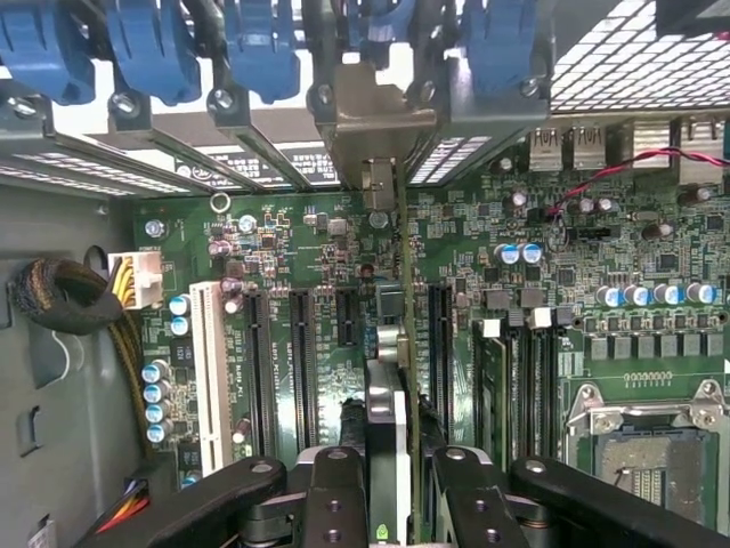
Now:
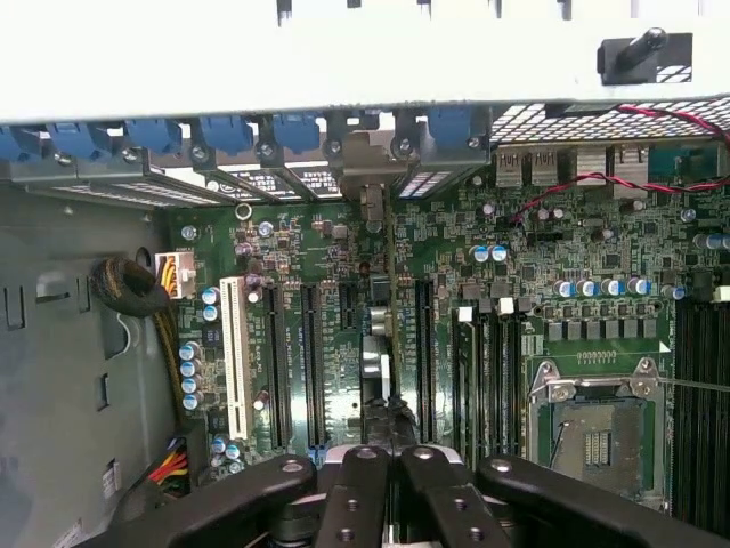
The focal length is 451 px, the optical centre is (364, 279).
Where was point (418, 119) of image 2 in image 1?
[446, 54]
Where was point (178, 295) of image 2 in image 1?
[137, 304]
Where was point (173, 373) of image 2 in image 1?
[137, 398]
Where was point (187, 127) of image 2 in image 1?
[107, 66]
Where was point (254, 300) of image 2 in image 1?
[233, 310]
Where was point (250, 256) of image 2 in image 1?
[229, 256]
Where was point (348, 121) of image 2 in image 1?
[344, 57]
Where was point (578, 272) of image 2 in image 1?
[627, 276]
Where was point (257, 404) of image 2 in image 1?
[236, 436]
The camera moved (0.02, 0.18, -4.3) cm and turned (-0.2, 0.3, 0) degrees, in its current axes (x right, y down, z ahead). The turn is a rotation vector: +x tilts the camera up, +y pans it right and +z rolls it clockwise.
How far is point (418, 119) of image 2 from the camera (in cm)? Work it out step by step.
Match in image 1: (446, 54)
Lens distortion: small
With the camera's turn undone = (446, 54) rotated by (0.2, -0.3, 0) degrees = (444, 52)
Shift in y = 52 - 119 = -67 px
Pixels from centre = 52 - 279 = -227 px
Depth = (focal length × move down - pixels from centre × move ahead) / shift = (451 × 0.18 - (-227) × (-4.3)) / (-67) = (81.18 - 976.1) / (-67) = -894.92 / (-67) = 13.4 cm
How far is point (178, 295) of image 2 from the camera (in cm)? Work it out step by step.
Match in image 1: (137, 304)
Lens distortion: small
With the camera's turn undone = (137, 304) rotated by (0.2, -0.3, 0) degrees = (134, 302)
Shift in x = 134 - 178 = -44 px
Pixels from centre = 134 - 364 = -230 px
Depth = (focal length × move right - pixels from centre × move ahead) / shift = (451 × 0.02 - (-230) × (-4.3)) / (-44) = (9.02 - 989) / (-44) = -979.98 / (-44) = 22.3 cm
